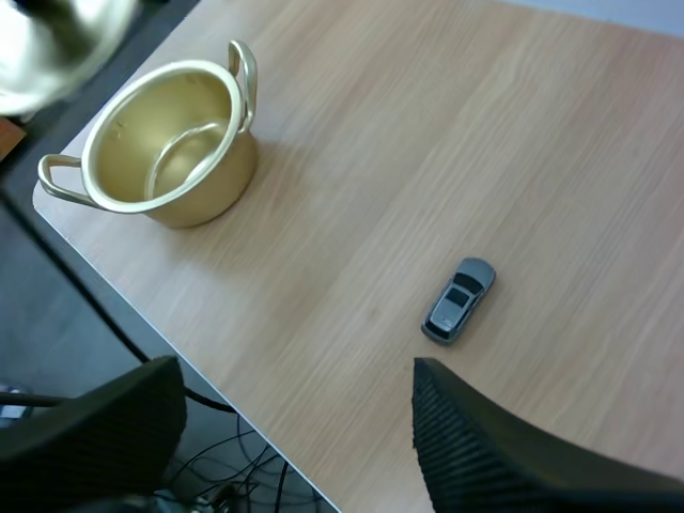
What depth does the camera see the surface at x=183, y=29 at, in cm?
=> Maybe 54.2 centimetres.
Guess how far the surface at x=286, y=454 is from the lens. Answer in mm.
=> Its depth is about 295 millimetres.
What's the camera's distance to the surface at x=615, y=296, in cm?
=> 27.4 centimetres from the camera.
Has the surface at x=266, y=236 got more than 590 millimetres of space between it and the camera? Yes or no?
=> no
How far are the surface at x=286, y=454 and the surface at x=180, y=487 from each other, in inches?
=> Roughly 37.7 inches.
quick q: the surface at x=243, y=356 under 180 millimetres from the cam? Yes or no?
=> no
